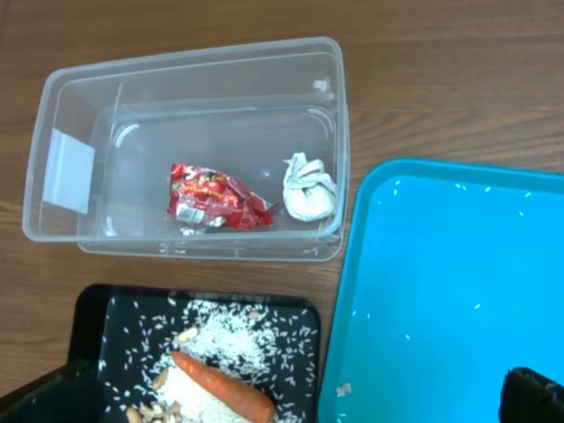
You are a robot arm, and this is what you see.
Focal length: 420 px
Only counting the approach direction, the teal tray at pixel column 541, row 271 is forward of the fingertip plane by 27 cm.
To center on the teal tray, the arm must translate right.
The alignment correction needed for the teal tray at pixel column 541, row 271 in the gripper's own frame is 23 cm right and 13 cm down.
